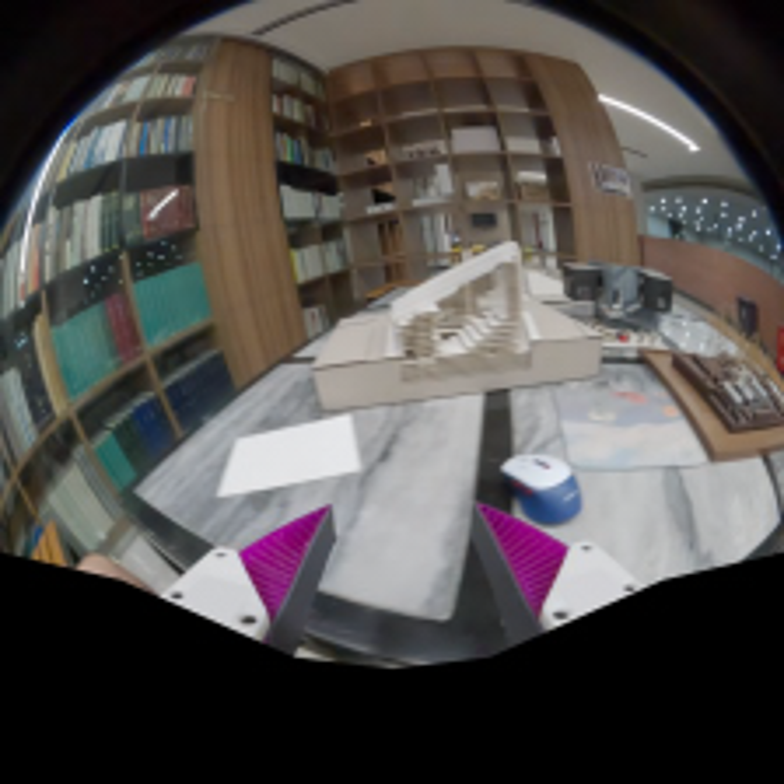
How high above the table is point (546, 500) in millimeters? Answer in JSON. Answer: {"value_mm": 25}
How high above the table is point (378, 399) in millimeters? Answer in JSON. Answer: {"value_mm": 16}
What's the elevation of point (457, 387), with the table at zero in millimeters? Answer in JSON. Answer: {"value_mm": 19}
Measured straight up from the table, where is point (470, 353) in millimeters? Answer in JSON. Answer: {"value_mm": 81}
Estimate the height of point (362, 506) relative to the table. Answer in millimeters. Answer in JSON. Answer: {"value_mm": 0}
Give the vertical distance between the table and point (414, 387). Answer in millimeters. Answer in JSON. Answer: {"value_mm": 30}
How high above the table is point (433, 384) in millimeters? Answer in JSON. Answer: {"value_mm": 32}
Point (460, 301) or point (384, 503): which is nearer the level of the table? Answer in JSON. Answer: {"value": "point (384, 503)"}
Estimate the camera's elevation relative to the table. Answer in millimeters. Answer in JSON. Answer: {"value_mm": 263}
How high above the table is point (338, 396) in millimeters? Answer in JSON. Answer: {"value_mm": 31}
